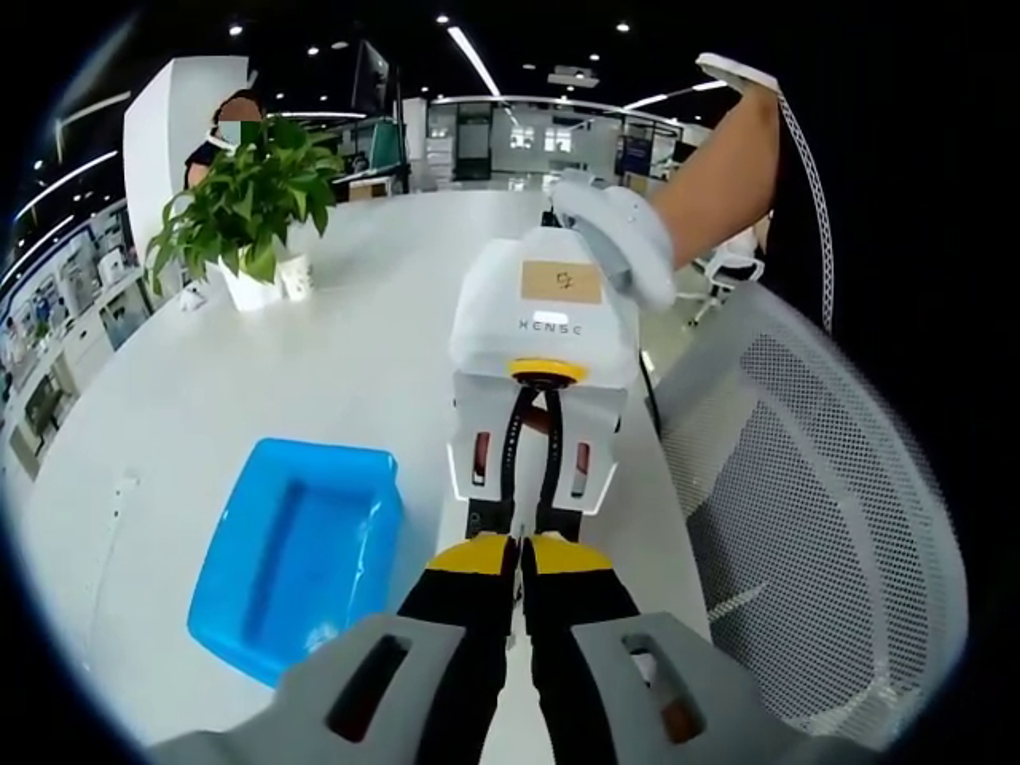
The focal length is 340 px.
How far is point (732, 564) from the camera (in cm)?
19.6
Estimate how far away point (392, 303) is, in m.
0.47
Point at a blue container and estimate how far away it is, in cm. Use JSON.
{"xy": [303, 549], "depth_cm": 18.8}
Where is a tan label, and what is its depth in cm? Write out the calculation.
Pixel: (547, 279)
Endpoints: (521, 279), (599, 284)
Size in the image = sqrt((599 - 521)^2 + (284 - 279)^2) = 78 px
True size: about 2.4 cm
Distance from the camera = focal length * true size / size in the image = 340 * 2.4 / 78 = 10.5 cm
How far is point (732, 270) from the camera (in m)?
1.68
